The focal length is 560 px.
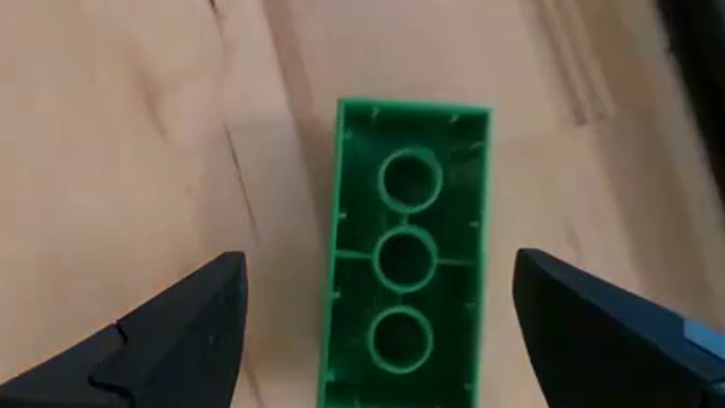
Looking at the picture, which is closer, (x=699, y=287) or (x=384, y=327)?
(x=384, y=327)

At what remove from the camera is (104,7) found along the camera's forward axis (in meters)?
0.138

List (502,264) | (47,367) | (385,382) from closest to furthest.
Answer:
(47,367) < (385,382) < (502,264)

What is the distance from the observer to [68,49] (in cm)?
13.6

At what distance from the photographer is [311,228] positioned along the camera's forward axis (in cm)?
13.9

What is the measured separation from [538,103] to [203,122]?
0.278 ft

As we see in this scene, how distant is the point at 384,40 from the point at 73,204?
88 mm

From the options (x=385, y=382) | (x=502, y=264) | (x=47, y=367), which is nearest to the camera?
(x=47, y=367)

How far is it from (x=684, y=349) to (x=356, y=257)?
0.210ft

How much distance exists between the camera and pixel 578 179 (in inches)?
5.67

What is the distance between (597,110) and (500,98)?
2.5cm

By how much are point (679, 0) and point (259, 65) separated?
0.110 meters

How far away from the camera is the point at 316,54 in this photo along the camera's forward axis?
0.462 feet

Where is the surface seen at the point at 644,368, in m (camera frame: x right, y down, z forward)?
(0.034, 0.020, 0.071)

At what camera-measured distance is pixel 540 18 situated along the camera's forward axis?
145 millimetres

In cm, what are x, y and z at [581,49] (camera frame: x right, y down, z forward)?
(5.6, -4.0, 14.5)

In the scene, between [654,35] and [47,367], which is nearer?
[47,367]

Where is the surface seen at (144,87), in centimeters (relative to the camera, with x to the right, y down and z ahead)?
(-5.5, -2.9, 13.7)

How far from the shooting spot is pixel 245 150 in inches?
5.45

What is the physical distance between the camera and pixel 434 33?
143 mm

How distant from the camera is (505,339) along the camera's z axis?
141 mm

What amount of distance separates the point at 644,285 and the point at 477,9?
0.265ft
